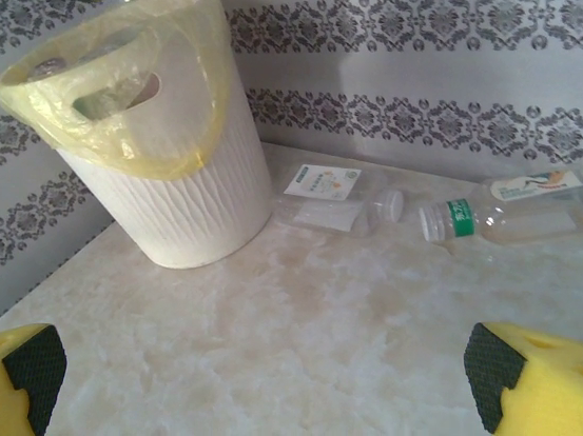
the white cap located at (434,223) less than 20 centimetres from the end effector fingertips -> no
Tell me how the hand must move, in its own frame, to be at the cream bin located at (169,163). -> You'd move 3.9 inches to the left, 3.8 inches down and 13.5 inches forward.
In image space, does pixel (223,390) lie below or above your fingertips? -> In the image, pixel (223,390) is below the fingertips.
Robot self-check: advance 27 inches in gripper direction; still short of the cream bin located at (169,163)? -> no
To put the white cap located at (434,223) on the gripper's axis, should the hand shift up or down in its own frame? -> In the gripper's frame, pointing straight at the white cap located at (434,223) requires the gripper to move down.
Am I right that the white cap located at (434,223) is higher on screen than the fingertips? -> Yes.
